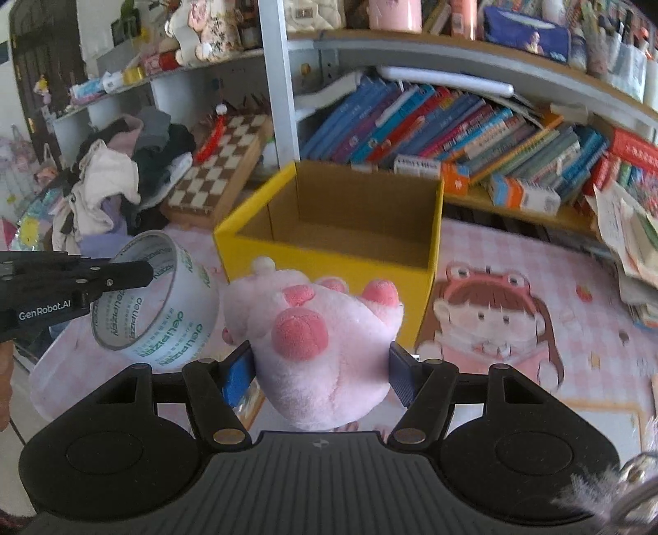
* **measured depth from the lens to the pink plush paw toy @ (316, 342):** 0.105 metres.
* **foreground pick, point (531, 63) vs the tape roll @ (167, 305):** The tape roll @ (167, 305).
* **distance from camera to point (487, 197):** 0.513 metres.
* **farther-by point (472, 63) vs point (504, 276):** 0.088 metres.
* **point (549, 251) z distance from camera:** 0.446 metres.
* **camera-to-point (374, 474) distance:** 0.045 metres.
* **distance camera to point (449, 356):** 0.323 metres.
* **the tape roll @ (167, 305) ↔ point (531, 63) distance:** 0.568 metres.
